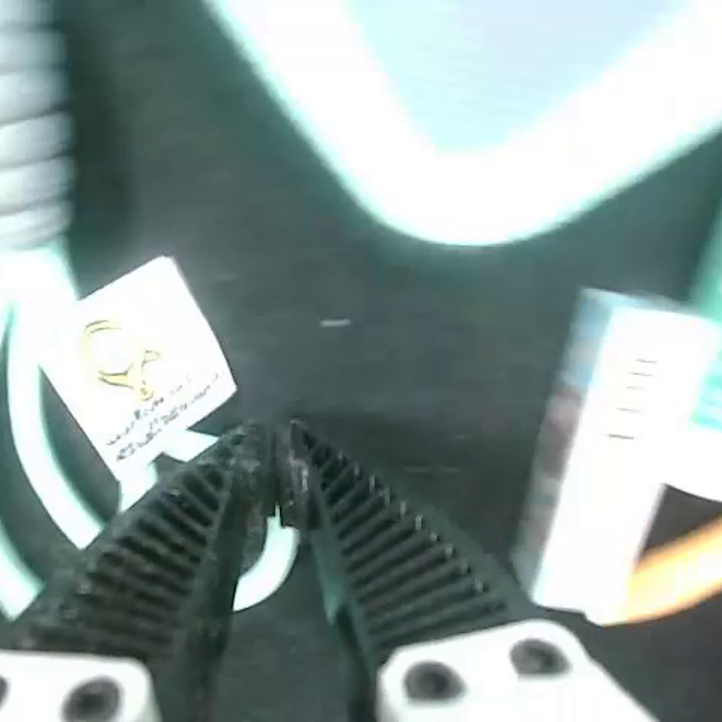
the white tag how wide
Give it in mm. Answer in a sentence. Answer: My estimate is 31 mm.
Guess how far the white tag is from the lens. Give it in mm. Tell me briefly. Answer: Somewhere near 130 mm.
